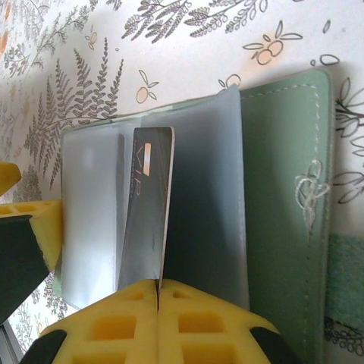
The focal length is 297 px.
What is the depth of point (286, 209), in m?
0.085
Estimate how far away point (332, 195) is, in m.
0.076
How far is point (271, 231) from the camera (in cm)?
8.8
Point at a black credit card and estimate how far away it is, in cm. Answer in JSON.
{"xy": [148, 205], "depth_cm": 10.6}
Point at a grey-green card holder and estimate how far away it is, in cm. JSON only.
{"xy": [280, 189], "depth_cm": 8.7}
